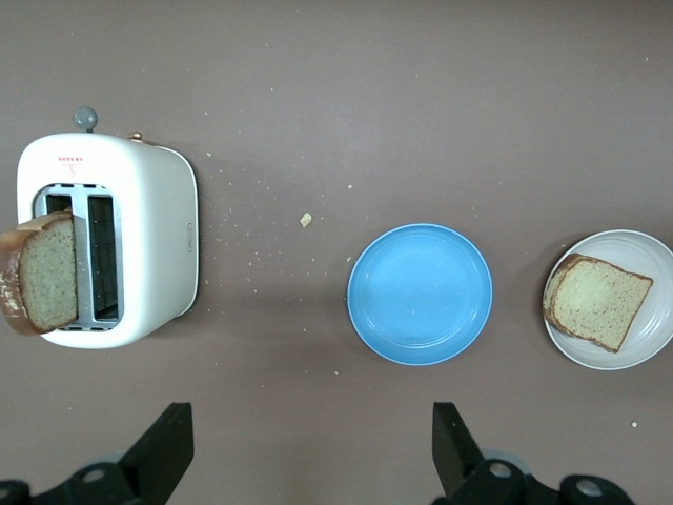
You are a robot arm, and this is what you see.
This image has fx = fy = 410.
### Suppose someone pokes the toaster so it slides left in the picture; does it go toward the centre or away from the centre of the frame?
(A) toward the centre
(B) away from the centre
(B)

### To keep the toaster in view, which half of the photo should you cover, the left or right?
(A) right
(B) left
(A)

